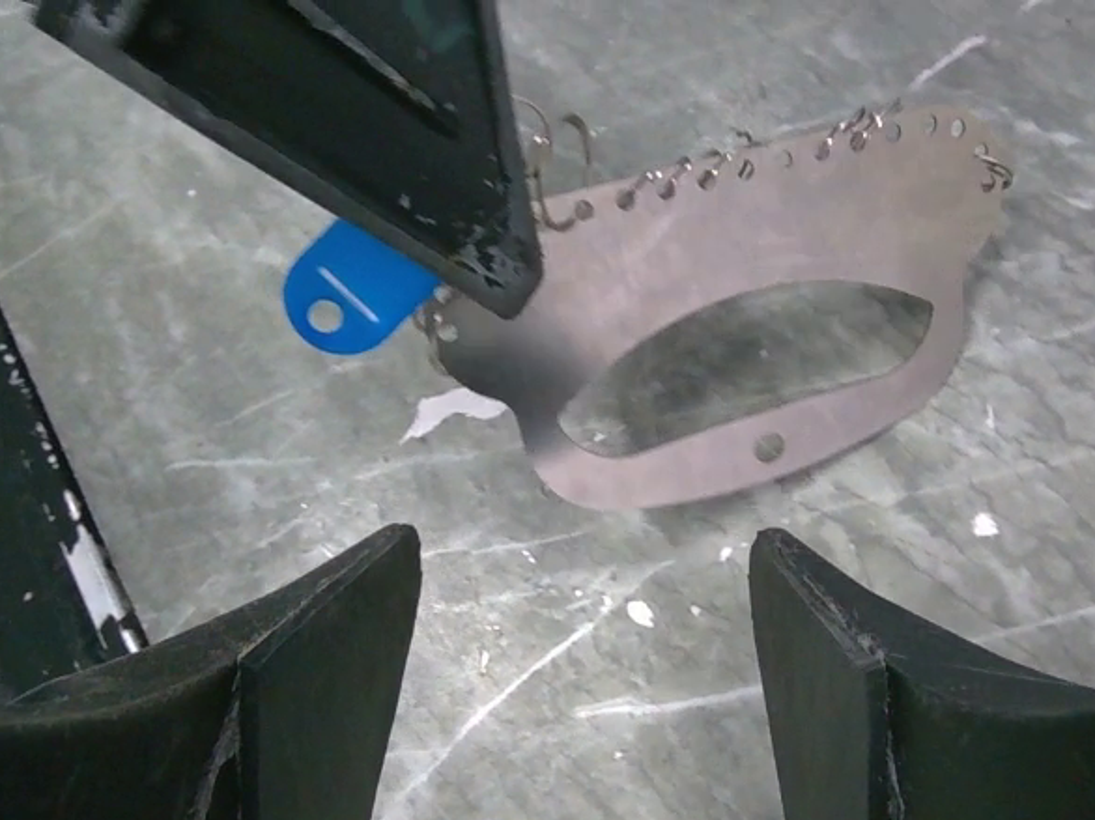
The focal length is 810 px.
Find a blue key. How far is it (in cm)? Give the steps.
Position in the image: (352, 275)
Endpoints: (303, 338), (393, 248)
Size in pixels = √((393 − 303)² + (338 − 248)²) = 127 px
Real size ≈ 2.4 cm
Depth = focal length × real size ÷ size in pixels = 810 × 2.4 ÷ 127 = 15.3 cm
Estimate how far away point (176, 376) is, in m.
0.268
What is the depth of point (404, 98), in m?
0.137
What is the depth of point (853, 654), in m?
0.087
